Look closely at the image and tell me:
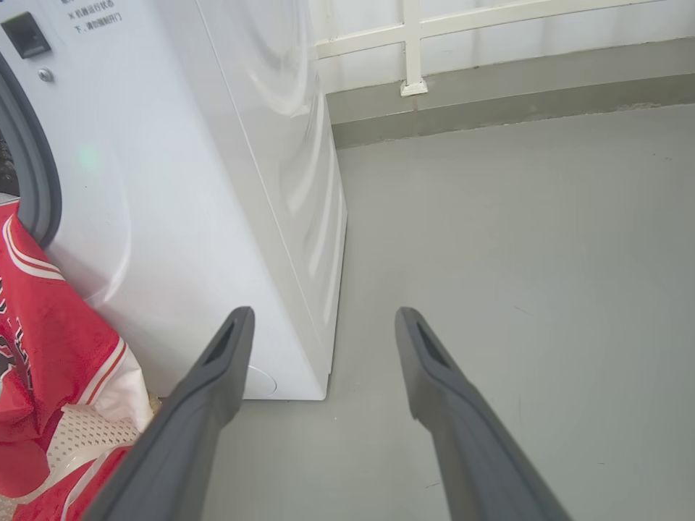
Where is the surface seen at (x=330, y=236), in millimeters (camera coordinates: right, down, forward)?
(-26, -36, 530)

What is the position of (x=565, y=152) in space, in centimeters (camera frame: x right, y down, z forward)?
(44.3, -22.1, 76.3)

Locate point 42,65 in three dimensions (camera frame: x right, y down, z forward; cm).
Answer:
(-18.2, -11.7, 18.9)

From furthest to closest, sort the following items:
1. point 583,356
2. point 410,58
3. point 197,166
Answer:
1. point 410,58
2. point 583,356
3. point 197,166

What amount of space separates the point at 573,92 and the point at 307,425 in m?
0.891

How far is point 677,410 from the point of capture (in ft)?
1.293

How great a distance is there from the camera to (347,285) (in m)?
0.601

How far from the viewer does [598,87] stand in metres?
0.819

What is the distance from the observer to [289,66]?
0.370 meters

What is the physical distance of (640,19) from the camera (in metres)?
0.896

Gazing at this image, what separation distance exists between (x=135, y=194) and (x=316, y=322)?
241mm

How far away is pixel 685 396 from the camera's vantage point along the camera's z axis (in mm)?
403

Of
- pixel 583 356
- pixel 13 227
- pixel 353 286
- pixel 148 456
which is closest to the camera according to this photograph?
pixel 148 456

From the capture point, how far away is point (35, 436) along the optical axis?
281mm

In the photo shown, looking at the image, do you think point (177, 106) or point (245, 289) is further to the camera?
point (245, 289)

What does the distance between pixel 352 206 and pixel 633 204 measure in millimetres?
484

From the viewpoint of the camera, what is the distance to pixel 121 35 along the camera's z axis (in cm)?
16.4

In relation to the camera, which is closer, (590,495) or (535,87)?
(590,495)

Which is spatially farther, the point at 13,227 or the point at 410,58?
the point at 410,58

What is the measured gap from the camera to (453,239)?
25.18 inches

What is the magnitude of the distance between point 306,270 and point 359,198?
0.417 metres

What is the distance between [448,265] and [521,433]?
0.268m

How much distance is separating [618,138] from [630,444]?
0.640 m
